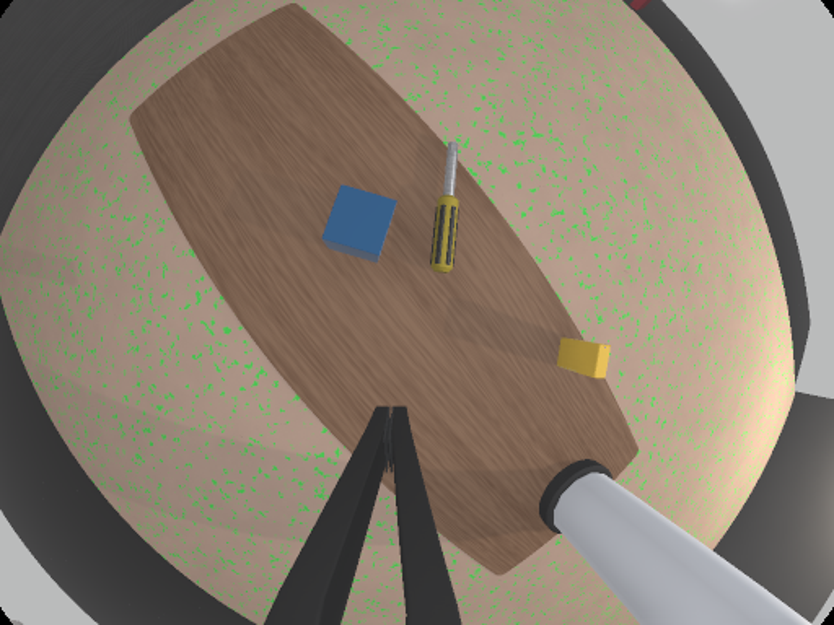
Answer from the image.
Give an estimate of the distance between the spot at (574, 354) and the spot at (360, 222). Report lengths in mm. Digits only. 201
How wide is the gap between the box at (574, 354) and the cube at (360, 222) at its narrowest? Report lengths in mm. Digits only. 176
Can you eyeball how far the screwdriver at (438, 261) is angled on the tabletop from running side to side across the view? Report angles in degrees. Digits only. 84
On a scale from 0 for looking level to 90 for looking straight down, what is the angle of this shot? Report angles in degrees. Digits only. 81
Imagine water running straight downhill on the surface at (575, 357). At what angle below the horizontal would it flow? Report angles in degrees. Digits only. 90
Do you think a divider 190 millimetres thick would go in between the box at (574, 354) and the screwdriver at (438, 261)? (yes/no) no
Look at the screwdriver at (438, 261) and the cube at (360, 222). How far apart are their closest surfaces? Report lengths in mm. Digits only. 33
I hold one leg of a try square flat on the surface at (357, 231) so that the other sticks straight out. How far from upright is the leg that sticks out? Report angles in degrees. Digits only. 0
